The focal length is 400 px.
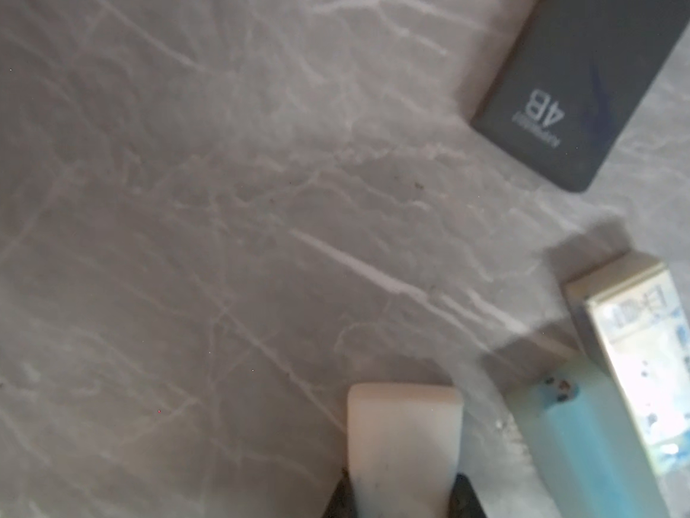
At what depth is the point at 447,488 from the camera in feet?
0.269

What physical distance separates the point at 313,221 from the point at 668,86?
7.8 cm

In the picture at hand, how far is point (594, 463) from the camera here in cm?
7.5

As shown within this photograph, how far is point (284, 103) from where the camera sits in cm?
8.5

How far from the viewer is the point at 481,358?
88 mm

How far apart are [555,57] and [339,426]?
86 millimetres

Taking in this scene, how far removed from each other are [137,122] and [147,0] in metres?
0.022

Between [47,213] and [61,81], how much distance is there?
0.026m

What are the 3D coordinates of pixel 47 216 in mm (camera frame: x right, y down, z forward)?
(-62, -8, 97)

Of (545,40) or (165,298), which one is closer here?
(545,40)

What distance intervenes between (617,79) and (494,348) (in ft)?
0.182

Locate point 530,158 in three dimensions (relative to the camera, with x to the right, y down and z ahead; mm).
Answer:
(35, -17, 70)

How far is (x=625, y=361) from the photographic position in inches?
2.82

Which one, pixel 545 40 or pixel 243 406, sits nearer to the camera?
pixel 545 40

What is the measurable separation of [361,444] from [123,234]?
2.62 inches

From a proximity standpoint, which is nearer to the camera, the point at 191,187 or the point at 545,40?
the point at 545,40

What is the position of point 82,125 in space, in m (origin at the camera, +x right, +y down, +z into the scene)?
(-0.053, -0.025, 0.092)

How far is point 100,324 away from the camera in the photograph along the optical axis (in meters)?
0.100

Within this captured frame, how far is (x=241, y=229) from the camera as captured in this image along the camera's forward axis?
0.091 m

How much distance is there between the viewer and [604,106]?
0.067 metres

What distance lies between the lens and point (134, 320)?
9.8 centimetres
